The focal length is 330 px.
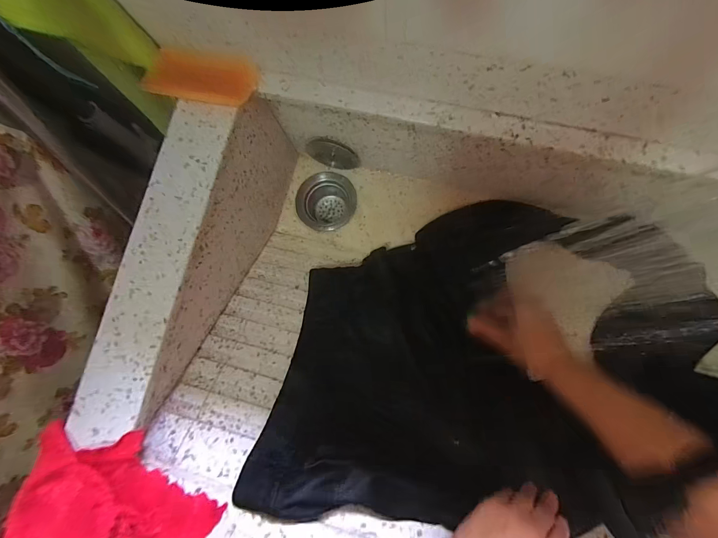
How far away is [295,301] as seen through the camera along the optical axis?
0.498 metres

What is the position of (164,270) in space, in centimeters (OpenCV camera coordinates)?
(-21.5, 0.1, 36.9)

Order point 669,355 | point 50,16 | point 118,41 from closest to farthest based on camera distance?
point 50,16 < point 118,41 < point 669,355

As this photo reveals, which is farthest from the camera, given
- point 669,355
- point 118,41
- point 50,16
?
point 669,355

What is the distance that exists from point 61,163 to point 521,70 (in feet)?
1.706

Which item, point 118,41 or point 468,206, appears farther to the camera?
point 468,206

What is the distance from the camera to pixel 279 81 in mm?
388

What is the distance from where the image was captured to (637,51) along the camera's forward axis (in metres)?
0.251

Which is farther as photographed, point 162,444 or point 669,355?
point 669,355

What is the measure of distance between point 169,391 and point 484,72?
488 mm

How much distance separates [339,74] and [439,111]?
0.385 feet

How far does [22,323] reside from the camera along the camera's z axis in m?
0.400

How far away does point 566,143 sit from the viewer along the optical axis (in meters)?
0.346

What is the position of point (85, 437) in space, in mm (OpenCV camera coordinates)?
(-284, 175, 345)

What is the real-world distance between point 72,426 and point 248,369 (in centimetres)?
18.0

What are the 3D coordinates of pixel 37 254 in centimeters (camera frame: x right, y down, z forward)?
(-39.0, -1.7, 40.4)

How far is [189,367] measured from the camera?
427 millimetres

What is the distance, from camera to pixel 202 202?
1.236 feet

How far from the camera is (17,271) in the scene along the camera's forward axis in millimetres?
387

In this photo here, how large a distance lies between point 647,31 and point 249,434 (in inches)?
20.19

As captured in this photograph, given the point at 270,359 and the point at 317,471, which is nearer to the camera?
the point at 317,471

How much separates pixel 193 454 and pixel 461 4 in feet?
1.664

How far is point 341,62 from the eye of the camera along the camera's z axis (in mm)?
346
